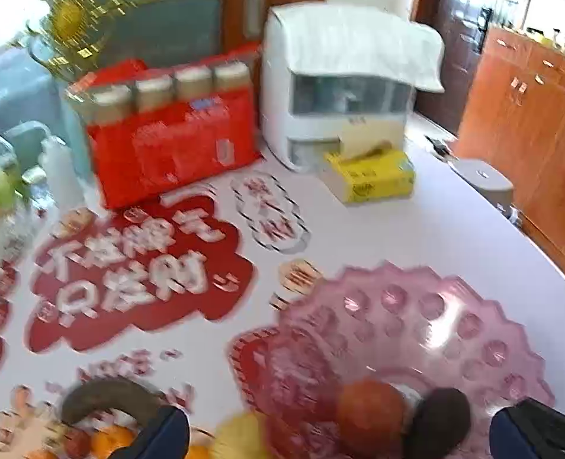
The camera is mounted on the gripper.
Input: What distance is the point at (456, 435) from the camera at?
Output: Roughly 9.5 inches.
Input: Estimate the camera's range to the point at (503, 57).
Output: Roughly 66.1 inches.
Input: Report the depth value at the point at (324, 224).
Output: 21.4 inches.
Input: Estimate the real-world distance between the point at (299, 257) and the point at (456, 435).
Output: Somewhere around 11.9 inches.
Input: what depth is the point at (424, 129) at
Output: About 110.8 inches from the camera.
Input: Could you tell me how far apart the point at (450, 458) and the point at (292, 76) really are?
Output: About 21.4 inches, straight-line.
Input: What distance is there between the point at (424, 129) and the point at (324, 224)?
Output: roughly 104.7 inches
